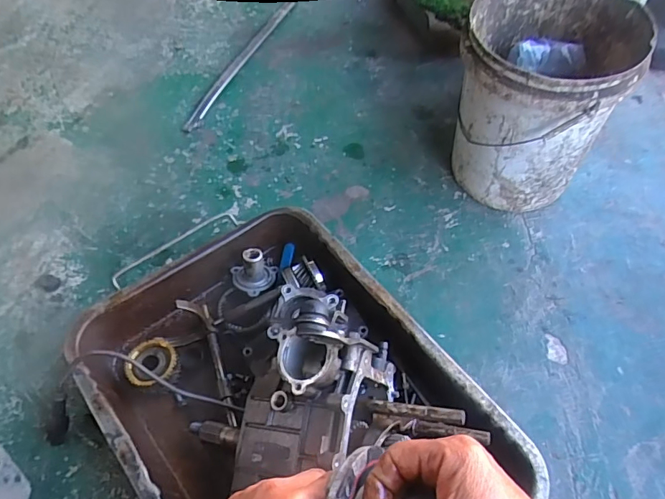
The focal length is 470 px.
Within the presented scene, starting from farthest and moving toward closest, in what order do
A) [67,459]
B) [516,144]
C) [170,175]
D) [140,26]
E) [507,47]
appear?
1. [140,26]
2. [170,175]
3. [507,47]
4. [516,144]
5. [67,459]

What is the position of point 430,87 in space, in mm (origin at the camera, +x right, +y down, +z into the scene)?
(243, -387, 1174)

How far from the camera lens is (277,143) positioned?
42.11 inches

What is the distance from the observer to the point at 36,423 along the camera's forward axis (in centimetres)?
73.5

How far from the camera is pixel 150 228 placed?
95.2 centimetres

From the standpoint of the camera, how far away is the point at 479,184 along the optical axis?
922 mm

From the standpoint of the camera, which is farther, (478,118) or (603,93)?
(478,118)

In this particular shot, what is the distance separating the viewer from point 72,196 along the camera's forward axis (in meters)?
1.001

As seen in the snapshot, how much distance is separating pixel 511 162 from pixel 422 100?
0.392 meters

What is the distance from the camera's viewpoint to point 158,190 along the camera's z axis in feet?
3.285

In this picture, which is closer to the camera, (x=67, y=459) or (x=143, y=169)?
(x=67, y=459)

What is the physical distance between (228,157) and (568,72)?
0.690 m

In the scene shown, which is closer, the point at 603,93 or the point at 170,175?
the point at 603,93

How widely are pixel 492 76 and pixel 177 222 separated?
0.629 m

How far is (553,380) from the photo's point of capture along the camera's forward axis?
2.433ft

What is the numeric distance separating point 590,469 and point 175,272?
0.723 m

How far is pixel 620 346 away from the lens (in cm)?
76.4

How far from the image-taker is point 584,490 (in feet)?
2.130

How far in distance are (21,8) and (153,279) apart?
1062 millimetres

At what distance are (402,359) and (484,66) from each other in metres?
0.478

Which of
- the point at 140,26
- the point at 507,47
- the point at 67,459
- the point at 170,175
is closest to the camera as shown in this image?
the point at 67,459

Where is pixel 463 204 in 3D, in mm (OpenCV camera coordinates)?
(268, -88, 954)

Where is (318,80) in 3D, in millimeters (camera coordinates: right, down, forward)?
(-28, -396, 1171)
